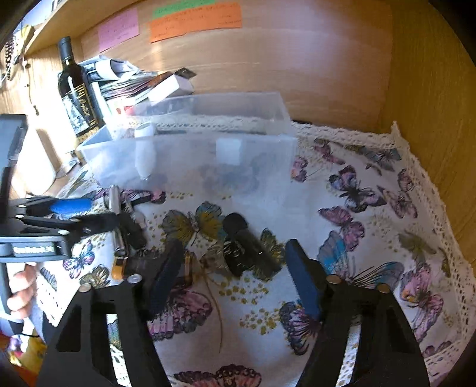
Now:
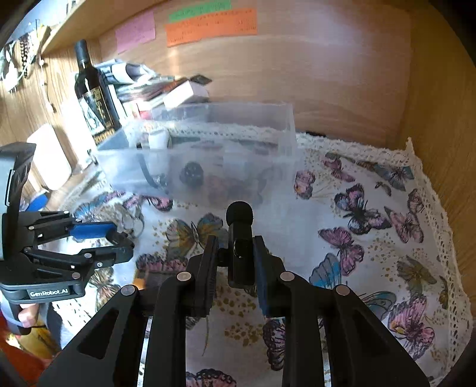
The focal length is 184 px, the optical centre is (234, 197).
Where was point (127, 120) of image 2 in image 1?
[111, 118]
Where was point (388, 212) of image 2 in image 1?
[381, 190]
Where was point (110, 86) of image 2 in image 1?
[94, 84]
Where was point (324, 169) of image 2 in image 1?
[315, 153]
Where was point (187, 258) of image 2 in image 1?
[188, 249]
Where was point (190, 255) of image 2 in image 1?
[190, 246]
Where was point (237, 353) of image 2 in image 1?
[256, 343]
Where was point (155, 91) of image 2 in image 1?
[140, 86]
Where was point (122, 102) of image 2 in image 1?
[106, 99]
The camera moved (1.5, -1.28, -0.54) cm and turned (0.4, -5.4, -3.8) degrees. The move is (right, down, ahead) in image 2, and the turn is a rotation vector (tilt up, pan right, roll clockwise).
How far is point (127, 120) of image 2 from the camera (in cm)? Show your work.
Match in image 1: (111, 118)
Lens distortion: too large to triangulate
Depth ≈ 32.0 cm
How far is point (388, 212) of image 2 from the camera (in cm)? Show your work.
Match in image 1: (381, 190)
Lens distortion: too large to triangulate
Depth ≈ 17.0 cm
